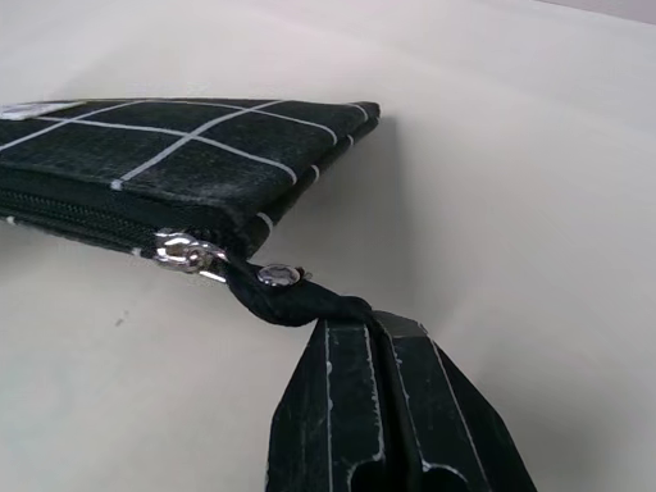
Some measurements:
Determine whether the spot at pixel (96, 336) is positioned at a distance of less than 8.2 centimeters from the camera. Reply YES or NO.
NO.
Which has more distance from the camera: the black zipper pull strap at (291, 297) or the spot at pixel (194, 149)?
The spot at pixel (194, 149).
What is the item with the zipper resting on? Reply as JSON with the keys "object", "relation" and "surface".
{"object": "zippered pouch", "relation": "on", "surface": "plain white surface"}
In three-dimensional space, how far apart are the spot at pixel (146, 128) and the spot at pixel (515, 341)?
~12.9 centimeters.
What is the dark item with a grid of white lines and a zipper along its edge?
A zippered fabric pouch
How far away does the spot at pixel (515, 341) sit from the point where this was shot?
~15.4 centimeters.
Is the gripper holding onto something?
Yes, the gripper's jaws are closed on a strap.
